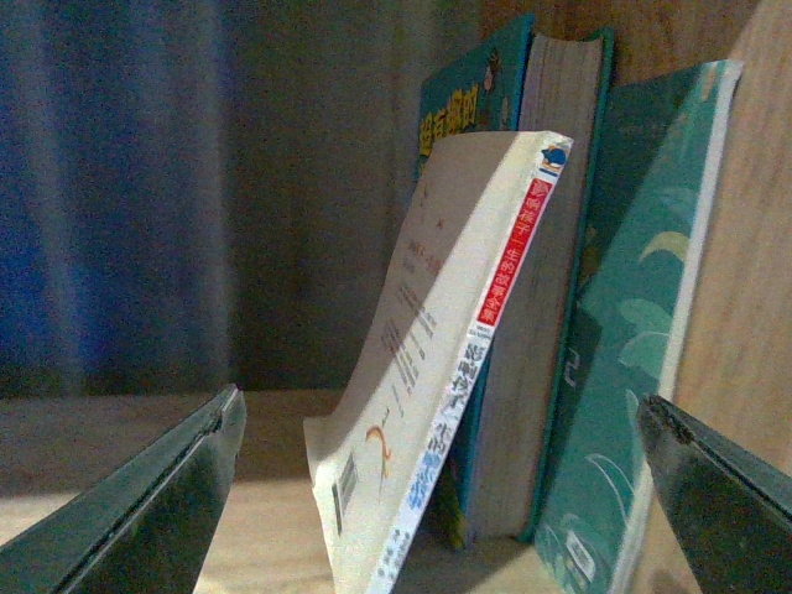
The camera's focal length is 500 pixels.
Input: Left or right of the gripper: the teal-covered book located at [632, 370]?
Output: right
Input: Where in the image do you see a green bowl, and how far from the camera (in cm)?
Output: no green bowl visible
